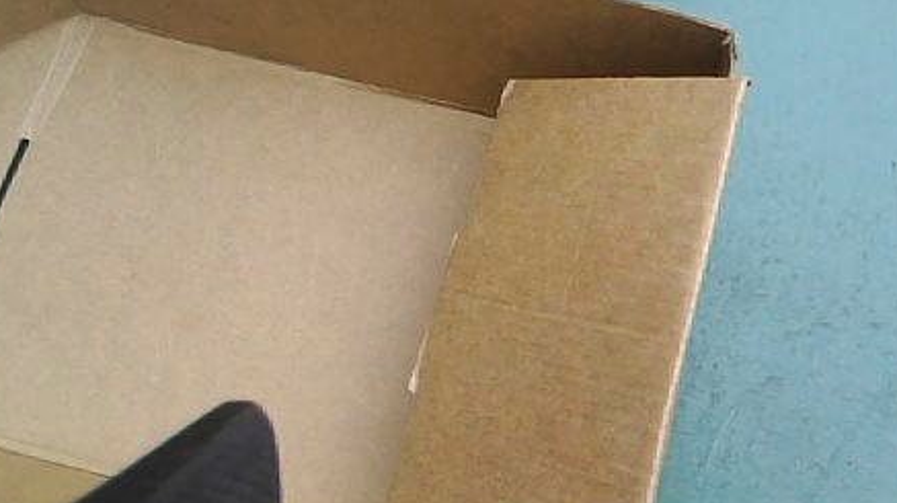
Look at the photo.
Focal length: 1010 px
Moving straight along its axis, the tool tip reaches the level of the box @ (380, 191) after 29.6 centimetres.
Relative to the gripper, the box @ (380, 191) is on the left.
